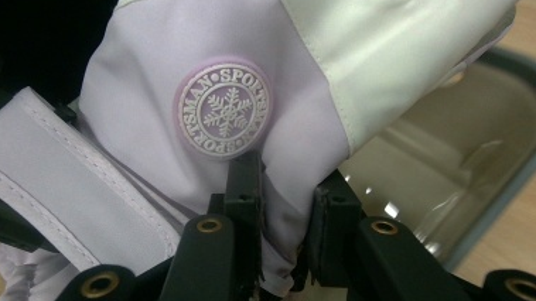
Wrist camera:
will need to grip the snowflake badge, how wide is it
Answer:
2.6 cm
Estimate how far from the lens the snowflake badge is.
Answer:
8.3 cm
